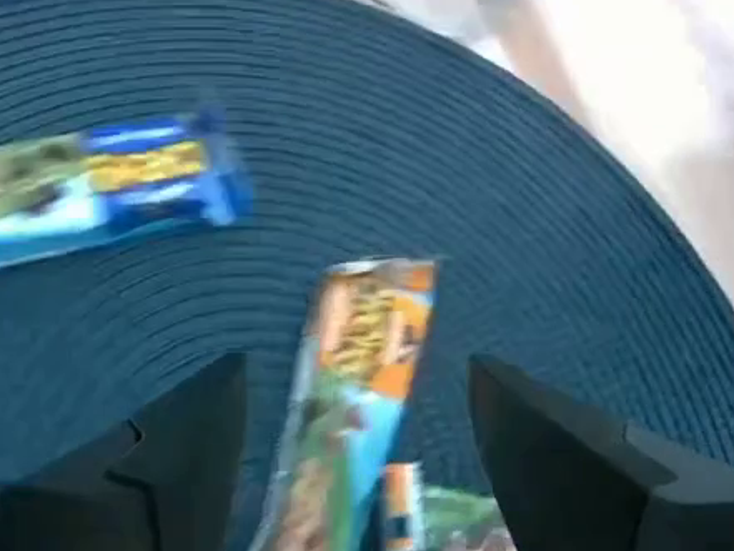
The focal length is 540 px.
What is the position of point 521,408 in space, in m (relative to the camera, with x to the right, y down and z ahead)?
(0.024, 0.021, 0.087)

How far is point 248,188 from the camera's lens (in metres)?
0.176

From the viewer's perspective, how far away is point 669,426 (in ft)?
0.635

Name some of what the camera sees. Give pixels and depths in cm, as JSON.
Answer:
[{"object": "orange-green bar", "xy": [357, 353], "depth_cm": 14.8}, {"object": "blue bar", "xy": [9, 203], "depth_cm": 13.1}]

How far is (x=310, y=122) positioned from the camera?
193 millimetres

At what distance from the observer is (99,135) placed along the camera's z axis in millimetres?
147

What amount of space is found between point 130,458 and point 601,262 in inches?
7.48

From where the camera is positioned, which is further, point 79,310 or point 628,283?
point 628,283

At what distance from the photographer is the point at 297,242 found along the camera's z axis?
0.570 feet

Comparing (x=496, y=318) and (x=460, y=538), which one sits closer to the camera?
(x=460, y=538)

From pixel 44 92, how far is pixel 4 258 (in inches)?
2.52

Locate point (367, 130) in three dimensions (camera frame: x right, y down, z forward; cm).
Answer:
(-0.1, -5.3, 20.0)

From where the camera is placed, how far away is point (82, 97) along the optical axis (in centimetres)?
16.8

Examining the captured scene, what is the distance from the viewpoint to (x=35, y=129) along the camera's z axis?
16.0 centimetres

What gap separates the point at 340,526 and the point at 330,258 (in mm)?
80

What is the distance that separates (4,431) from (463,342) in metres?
0.135

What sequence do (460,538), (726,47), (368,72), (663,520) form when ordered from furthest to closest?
(726,47), (368,72), (460,538), (663,520)

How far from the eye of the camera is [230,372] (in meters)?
0.093
